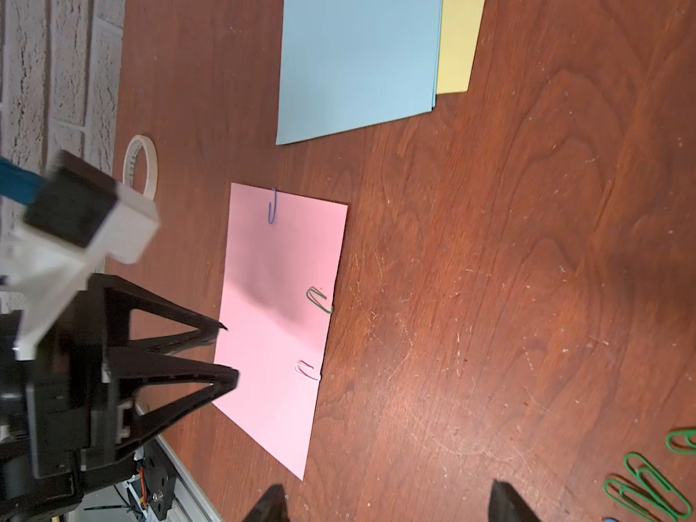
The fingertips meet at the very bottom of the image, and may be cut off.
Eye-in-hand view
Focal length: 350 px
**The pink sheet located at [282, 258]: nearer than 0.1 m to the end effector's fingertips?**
No

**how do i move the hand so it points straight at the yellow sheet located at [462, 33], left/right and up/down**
Right 0.04 m, up 0.13 m

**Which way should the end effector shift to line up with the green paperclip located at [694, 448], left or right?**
Right

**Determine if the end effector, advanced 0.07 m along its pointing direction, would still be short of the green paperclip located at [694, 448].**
No

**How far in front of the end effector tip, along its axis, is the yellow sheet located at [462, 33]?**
Roughly 0.17 m

